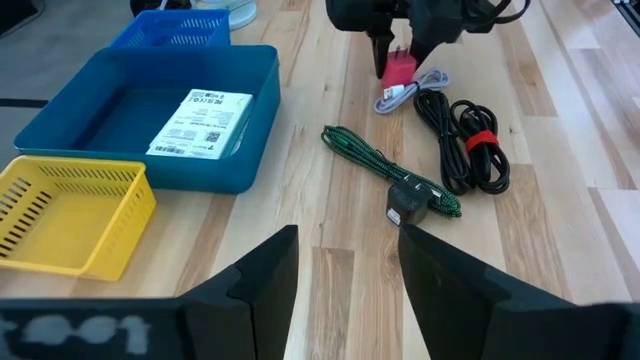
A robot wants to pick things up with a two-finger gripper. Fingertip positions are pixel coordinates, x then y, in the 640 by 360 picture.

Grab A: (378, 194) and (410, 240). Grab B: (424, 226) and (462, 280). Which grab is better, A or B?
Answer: A

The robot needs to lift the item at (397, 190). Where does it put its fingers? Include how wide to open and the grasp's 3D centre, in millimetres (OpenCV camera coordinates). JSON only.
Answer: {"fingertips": [[381, 213], [461, 199]], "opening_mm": 79, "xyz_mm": [95, 22, 309]}

